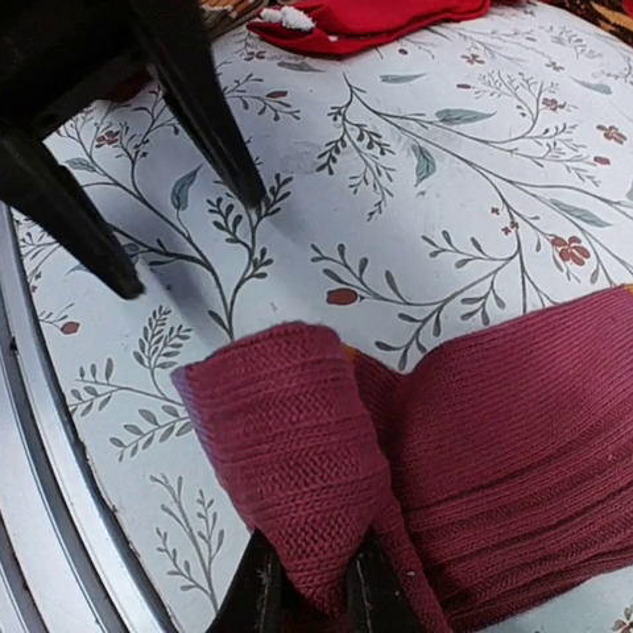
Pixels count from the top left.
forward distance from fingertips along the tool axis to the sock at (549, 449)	0.6 inches.
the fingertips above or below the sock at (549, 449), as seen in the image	Below.
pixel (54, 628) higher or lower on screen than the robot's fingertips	Lower.
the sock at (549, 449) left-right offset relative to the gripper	2.5 inches to the right.
